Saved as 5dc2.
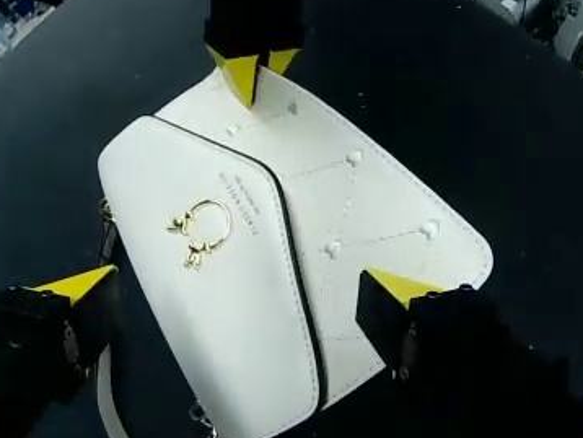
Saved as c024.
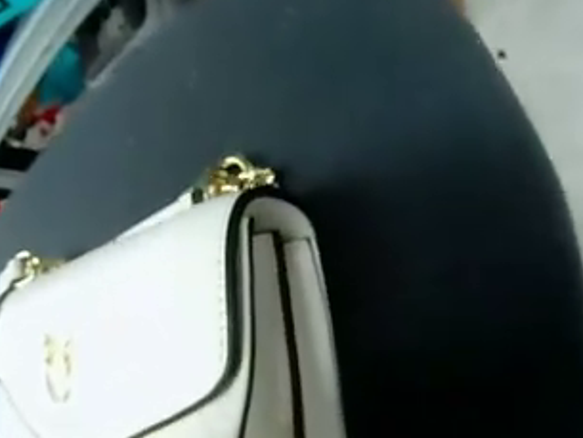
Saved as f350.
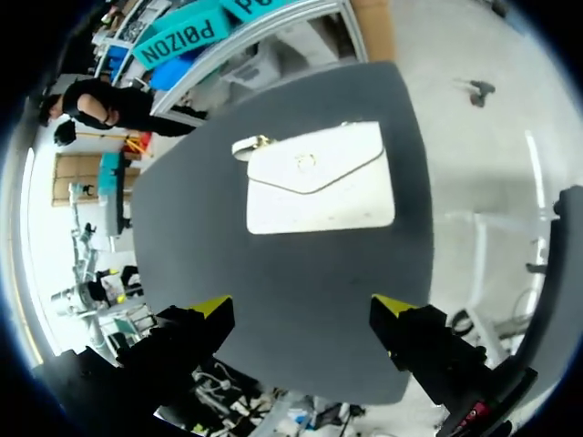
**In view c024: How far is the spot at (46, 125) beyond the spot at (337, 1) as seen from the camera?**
The range offset of the spot at (46, 125) beyond the spot at (337, 1) is 1993 mm.

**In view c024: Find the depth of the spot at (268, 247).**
The camera is separated from the spot at (268, 247) by 120 mm.

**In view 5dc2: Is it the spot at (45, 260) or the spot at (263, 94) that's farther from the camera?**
Of the spot at (45, 260) and the spot at (263, 94), the one with the larger depth is the spot at (45, 260).

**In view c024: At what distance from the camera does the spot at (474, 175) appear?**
The depth of the spot at (474, 175) is 119 mm.

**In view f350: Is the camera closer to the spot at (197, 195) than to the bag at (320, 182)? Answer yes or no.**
No

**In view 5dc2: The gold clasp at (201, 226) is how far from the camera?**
The z-distance from the camera to the gold clasp at (201, 226) is 175 mm.

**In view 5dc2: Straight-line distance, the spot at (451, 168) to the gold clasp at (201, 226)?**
As the crow flies, the spot at (451, 168) to the gold clasp at (201, 226) is 151 mm.

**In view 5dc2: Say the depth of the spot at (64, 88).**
From where the picture was taken, the spot at (64, 88) is about 328 mm away.

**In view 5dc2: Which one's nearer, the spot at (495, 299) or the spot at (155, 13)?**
The spot at (495, 299) and the spot at (155, 13) differ in depth, and the closer of them is the spot at (495, 299).

